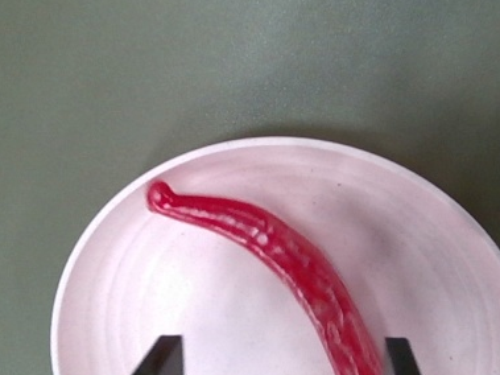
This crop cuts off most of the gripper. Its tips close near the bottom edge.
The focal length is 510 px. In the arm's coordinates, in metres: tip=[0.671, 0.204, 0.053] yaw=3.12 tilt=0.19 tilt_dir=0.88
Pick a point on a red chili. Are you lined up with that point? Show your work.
Red chili: pixel (298, 287)
Going straight down, the gripper lands at: (302, 295)
Gap right in the image ≈ -0.002 m
Gap up in the image ≈ 0.003 m
Image right, in the arm's axes = (cos(yaw), sin(yaw)) = (cos(3.12), sin(3.12)) = (-1.000, 0.022)
Image up, in the arm's axes = (-sin(yaw), cos(yaw)) = (-0.022, -1.000)
Move = gap right × image right + gap up × image up = -0.002 × (-1.000, 0.022) + 0.003 × (-0.022, -1.000) = (0.002, -0.003) m
Target = tip + move = (0.671, 0.204) + (0.002, -0.003) = (0.673, 0.201) m
Distance to move = √(0.002² + (-0.003)²) = 0.004 m
Lined up (within 0.02 m)? 0.004 < 0.02, so yes
